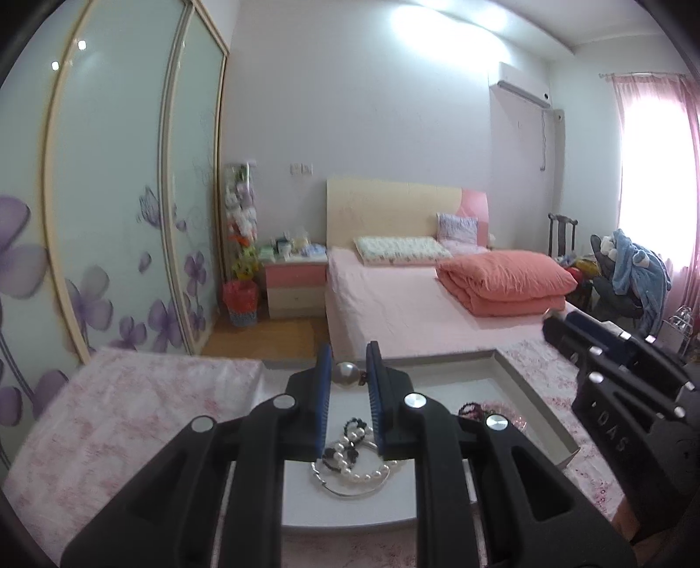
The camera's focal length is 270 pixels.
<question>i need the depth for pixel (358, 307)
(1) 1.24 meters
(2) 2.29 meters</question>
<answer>1</answer>
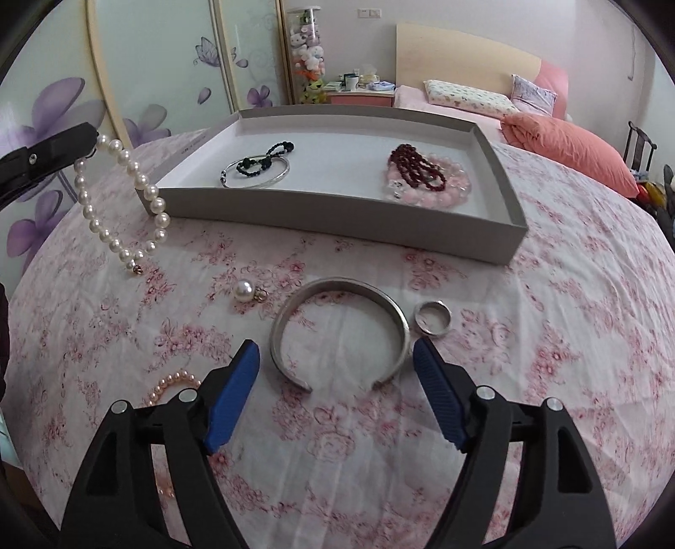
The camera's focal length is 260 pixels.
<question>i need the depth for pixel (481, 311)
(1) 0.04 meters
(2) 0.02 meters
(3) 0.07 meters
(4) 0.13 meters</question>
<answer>4</answer>
